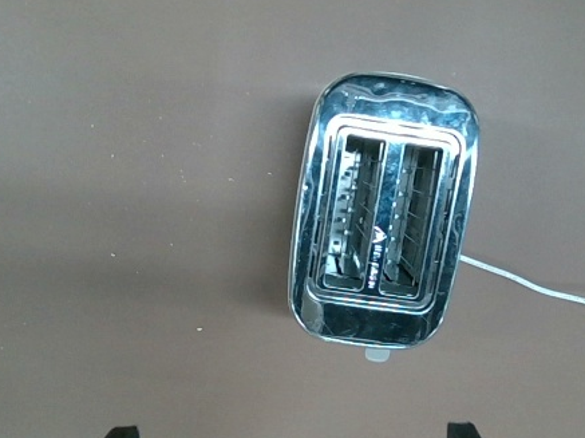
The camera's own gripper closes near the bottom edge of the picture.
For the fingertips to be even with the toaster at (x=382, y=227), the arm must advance 12.4 inches.
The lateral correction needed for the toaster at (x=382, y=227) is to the right.
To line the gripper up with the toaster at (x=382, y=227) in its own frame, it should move 2.5 inches right and 1.6 inches up.
